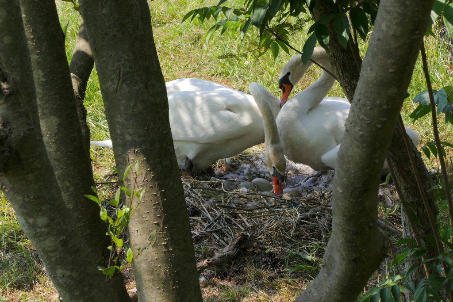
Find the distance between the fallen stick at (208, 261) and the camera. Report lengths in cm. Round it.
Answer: 316 centimetres.
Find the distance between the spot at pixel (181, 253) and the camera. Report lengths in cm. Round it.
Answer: 215 centimetres.
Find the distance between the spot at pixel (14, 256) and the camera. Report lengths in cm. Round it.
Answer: 339 centimetres.
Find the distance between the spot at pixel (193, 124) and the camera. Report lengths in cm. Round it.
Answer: 431 centimetres.
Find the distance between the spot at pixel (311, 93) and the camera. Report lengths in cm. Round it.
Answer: 429 centimetres.
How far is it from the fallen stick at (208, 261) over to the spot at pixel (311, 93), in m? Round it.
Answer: Around 1.57 metres, point to point.
